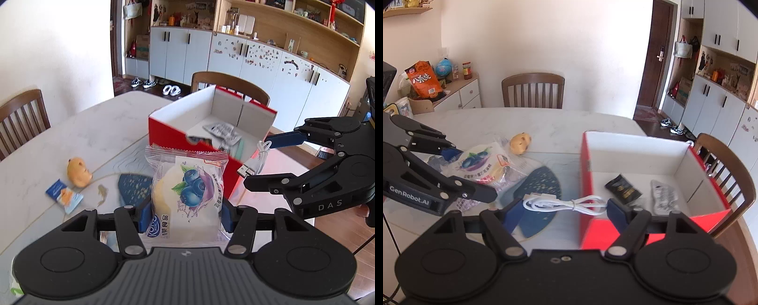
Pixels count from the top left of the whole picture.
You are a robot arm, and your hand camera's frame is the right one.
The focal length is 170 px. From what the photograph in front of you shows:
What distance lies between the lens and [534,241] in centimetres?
27.2

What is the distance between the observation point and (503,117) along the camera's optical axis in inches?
23.96

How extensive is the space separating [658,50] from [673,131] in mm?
1411

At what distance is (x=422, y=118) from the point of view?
2.018 feet

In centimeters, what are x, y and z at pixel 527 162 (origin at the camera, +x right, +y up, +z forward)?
(-9.7, -0.5, 42.5)

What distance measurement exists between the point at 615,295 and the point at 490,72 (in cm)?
139.9

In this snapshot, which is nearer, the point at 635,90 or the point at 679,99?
the point at 635,90

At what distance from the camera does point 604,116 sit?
65.1 centimetres

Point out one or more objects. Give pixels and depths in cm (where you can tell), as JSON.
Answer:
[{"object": "box", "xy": [683, 160], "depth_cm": 37.1}, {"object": "dark blue fan-shaped mat", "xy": [540, 184], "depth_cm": 37.0}, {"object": "silver packet", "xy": [663, 197], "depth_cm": 33.5}, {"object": "black sachet", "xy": [622, 189], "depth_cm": 33.4}, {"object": "coiled white USB cable", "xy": [565, 204]}]

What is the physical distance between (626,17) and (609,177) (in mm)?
1152

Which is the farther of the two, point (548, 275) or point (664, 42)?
point (664, 42)

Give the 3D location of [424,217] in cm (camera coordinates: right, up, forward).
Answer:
(-30.6, -12.3, 26.7)

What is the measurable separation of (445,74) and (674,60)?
120.09 inches

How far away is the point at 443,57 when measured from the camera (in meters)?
0.942

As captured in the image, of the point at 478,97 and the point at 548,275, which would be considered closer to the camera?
the point at 548,275

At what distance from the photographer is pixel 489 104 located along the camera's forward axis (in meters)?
1.265

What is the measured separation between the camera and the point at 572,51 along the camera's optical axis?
103.4 centimetres

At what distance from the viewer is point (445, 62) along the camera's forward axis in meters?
0.911
